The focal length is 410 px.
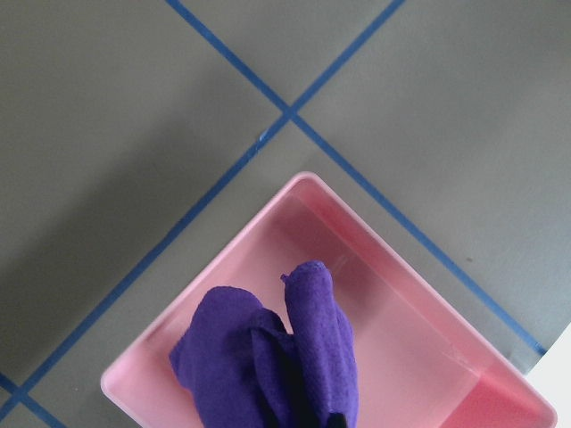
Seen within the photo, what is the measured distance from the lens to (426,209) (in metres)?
0.464

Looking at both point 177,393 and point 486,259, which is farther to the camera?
point 486,259

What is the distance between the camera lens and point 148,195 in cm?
43.2

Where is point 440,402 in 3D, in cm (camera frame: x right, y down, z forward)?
(17.2, 21.3, 46.2)

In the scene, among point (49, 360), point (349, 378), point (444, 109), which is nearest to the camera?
point (349, 378)

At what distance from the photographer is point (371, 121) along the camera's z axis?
1.501 feet

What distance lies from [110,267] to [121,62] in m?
0.214

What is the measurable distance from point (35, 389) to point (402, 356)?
15.26 inches

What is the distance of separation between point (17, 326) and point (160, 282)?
0.148 meters

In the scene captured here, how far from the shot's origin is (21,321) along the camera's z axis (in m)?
0.418

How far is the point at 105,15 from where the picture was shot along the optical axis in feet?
1.403

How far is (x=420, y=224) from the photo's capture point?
46.3cm

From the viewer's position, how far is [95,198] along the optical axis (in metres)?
0.426

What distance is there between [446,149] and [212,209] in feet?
0.885

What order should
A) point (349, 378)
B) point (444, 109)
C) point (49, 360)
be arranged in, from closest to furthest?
point (349, 378) < point (49, 360) < point (444, 109)

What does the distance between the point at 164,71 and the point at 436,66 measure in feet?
0.984

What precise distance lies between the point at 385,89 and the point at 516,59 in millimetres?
162

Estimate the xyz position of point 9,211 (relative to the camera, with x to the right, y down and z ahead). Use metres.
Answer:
(-0.281, -0.001, 0.417)

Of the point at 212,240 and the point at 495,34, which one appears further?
the point at 495,34

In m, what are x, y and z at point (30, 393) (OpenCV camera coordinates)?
(-0.261, 0.185, 0.418)

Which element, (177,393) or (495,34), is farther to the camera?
(495,34)

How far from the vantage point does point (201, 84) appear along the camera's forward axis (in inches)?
17.25

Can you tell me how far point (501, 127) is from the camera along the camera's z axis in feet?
1.557
